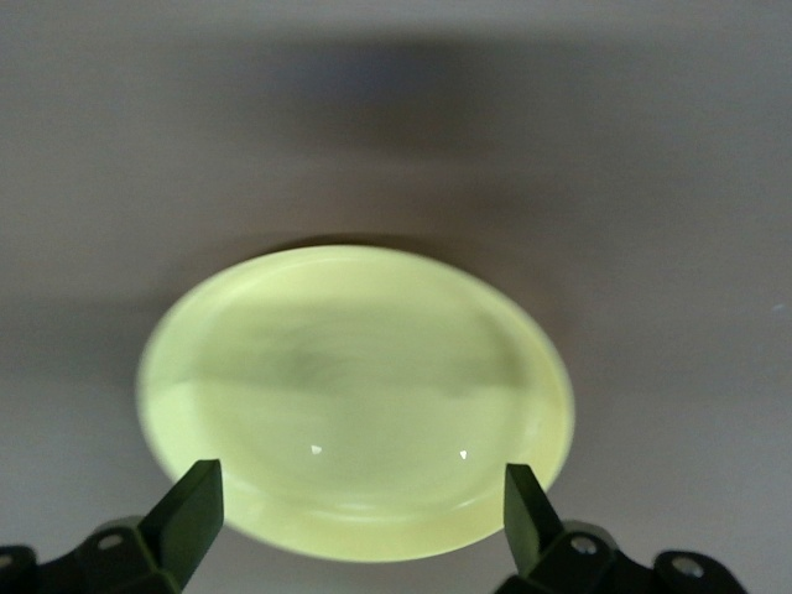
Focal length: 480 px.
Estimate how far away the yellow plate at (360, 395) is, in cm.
20.5
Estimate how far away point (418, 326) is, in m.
0.200
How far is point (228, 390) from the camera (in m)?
0.220
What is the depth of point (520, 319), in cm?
18.7
